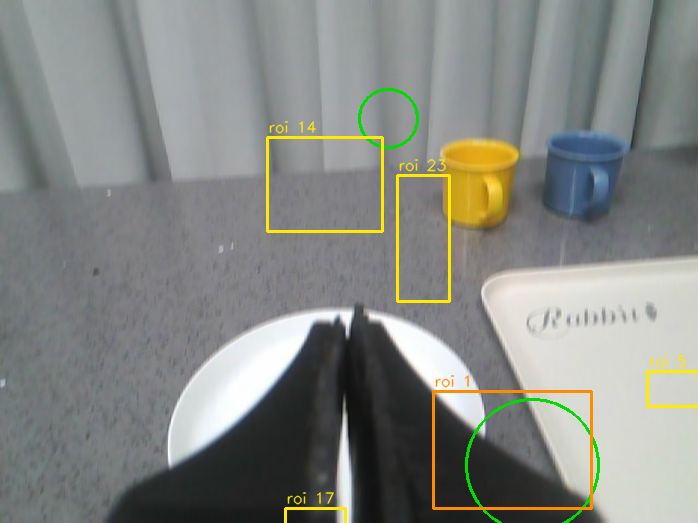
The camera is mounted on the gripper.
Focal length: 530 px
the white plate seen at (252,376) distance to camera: 14.6in.
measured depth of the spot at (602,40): 25.6in.
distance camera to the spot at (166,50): 24.1in.
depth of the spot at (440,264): 19.2in.
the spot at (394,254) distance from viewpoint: 20.0in.
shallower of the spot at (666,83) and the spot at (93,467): The spot at (93,467).
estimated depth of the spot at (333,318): 15.5in.
